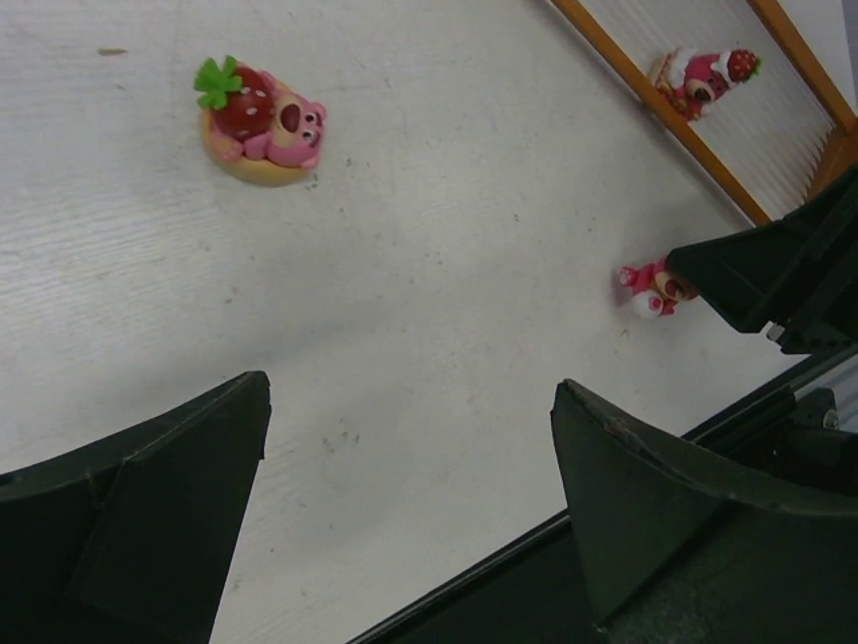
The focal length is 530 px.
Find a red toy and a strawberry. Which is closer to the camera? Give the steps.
Red toy: at (657, 289), depth ≈ 36.9 cm
Strawberry: at (239, 101), depth ≈ 23.4 cm
Comparison: 23.4 < 36.9
Answer: strawberry
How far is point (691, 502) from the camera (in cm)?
7.2
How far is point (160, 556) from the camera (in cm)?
8.9
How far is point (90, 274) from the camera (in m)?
0.25
